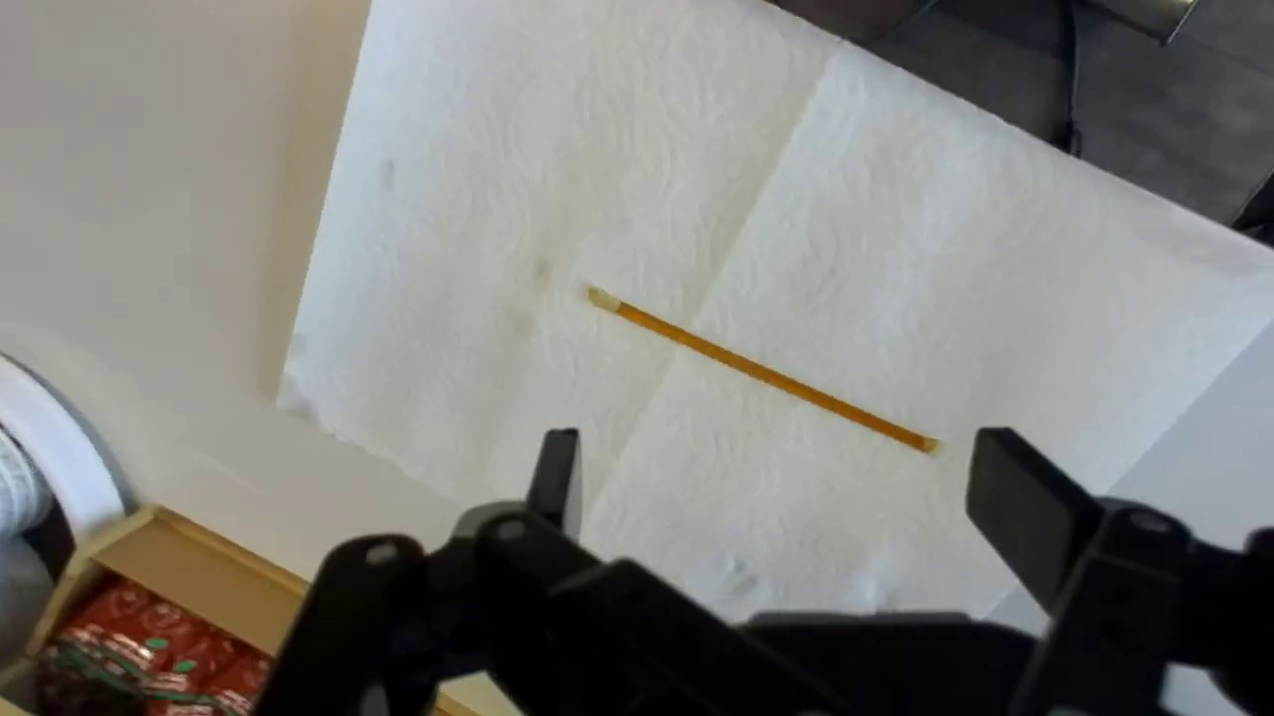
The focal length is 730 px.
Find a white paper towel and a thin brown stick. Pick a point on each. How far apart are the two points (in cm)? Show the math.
White paper towel: pixel (670, 152), depth ≈ 29.9 cm
Thin brown stick: pixel (927, 444), depth ≈ 31.0 cm
Difference across the image ≈ 16.3 cm
Depth difference = 31.0 - 29.9 = 1.1 cm
Distance = √(difference across the image² + depth difference²) = √(16.3² + 1.1²) = 16.3 cm
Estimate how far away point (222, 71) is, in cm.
34.5
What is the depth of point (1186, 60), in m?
0.300
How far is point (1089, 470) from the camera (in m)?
0.295
